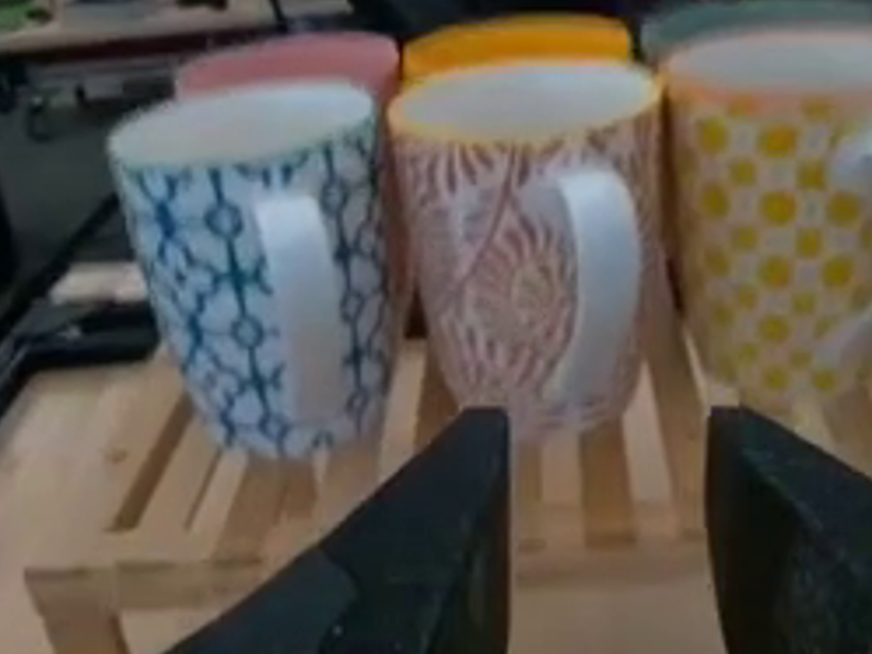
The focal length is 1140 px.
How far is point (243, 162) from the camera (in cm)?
32.1
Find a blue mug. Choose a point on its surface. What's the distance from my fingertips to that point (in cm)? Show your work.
Where the fingertips would meet: at (628, 470), depth ≈ 11.0 cm
Blue mug: at (246, 162), depth ≈ 32.1 cm
Ahead = object depth − fingertip depth = 32.1 − 11.0 = 21.1 cm
Right of the fingertips ≈ -8.8 cm
Down from the fingertips ≈ -5.0 cm
Total distance = √(ahead² + right² + down²) = √(21.1² + (-8.8)² + (-5.0)²) = 23.4 cm
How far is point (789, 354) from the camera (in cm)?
36.2
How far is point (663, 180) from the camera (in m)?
0.365
